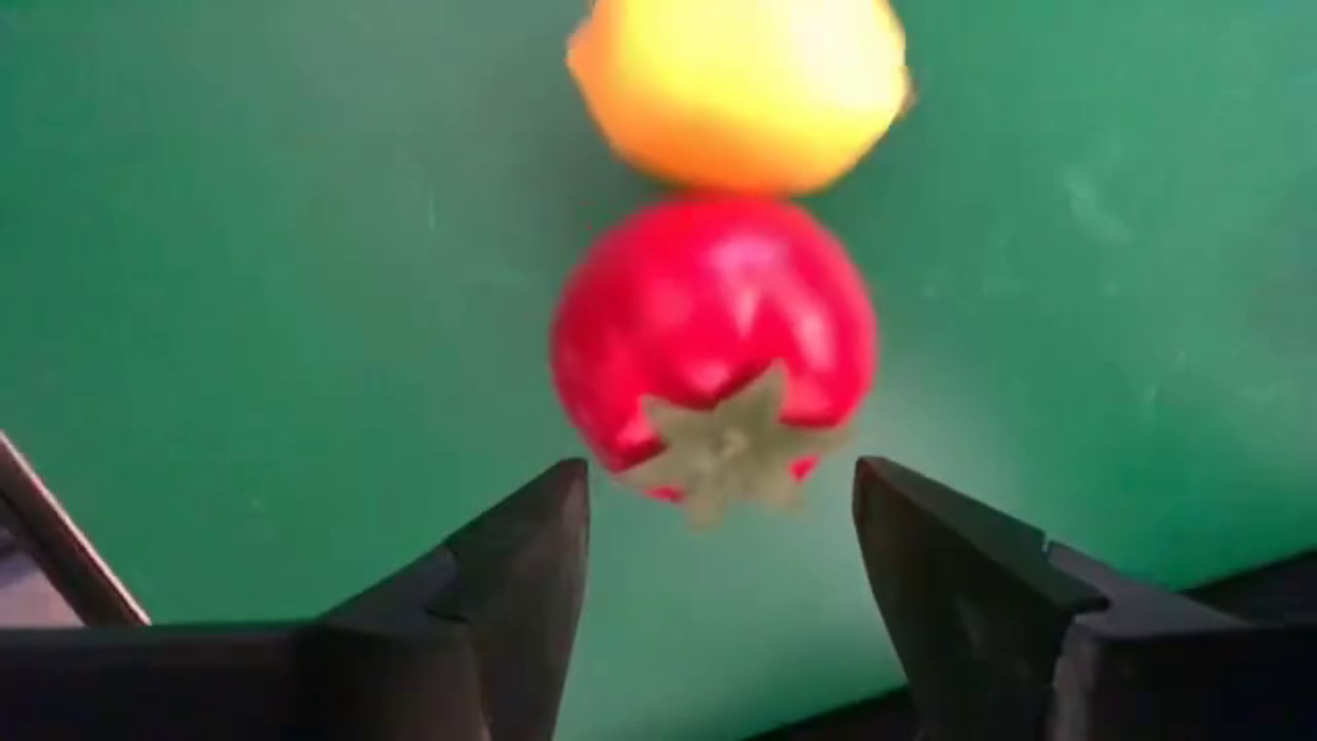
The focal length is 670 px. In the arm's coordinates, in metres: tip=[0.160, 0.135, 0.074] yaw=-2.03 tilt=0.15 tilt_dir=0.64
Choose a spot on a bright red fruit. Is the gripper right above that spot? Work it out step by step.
Bright red fruit: at (715, 350)
Spot straight below the gripper: (738, 460)
Offset right in the image ≈ -0.004 m
Offset up in the image ≈ 0.020 m
Image right, in the arm's axes = (cos(yaw), sin(yaw)) = (cos(-2.03), sin(-2.03)) = (-0.443, -0.896)
Image up, in the arm's axes = (-sin(yaw), cos(yaw)) = (0.896, -0.443)
Move = offset right * image right + offset up * image up = -0.004 * (-0.443, -0.896) + 0.020 * (0.896, -0.443) = (0.020, -0.005) m
Target = tip + move = (0.160, 0.135) + (0.020, -0.005) = (0.180, 0.130) m
Length of the move = sqrt(0.020^2 + (-0.005)^2) = 0.021 m
Lined up (within 0.02 m)? 0.021 >= 0.02, so no
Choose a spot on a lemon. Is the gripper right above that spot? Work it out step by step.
Lemon: at (748, 91)
Spot straight below the gripper: (738, 460)
Offset right in the image ≈ -0.002 m
Offset up in the image ≈ 0.064 m
Image right, in the arm's axes = (cos(yaw), sin(yaw)) = (cos(-2.03), sin(-2.03)) = (-0.443, -0.896)
Image up, in the arm's axes = (-sin(yaw), cos(yaw)) = (0.896, -0.443)
Move = offset right * image right + offset up * image up = -0.002 * (-0.443, -0.896) + 0.064 * (0.896, -0.443) = (0.058, -0.027) m
Target = tip + move = (0.160, 0.135) + (0.058, -0.027) = (0.218, 0.108) m
Length of the move = sqrt(0.058^2 + (-0.027)^2) = 0.064 m
Lined up (within 0.02 m)? 0.064 >= 0.02, so no
